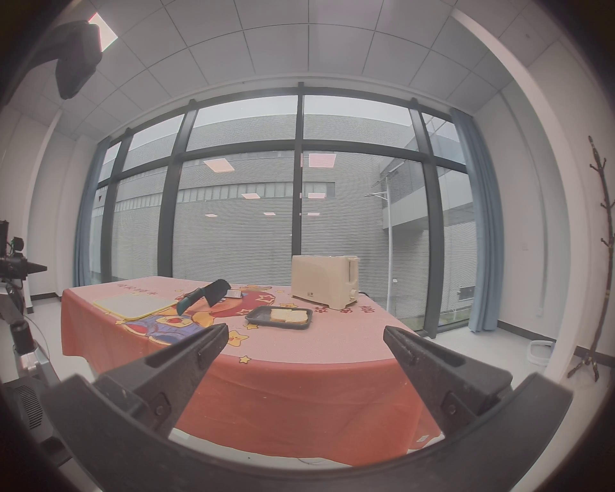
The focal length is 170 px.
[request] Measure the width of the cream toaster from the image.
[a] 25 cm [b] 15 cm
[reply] [b] 15 cm
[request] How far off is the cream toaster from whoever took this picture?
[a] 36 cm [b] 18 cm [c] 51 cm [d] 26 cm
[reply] [c] 51 cm
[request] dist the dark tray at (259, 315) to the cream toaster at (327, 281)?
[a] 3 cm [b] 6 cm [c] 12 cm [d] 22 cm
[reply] [d] 22 cm
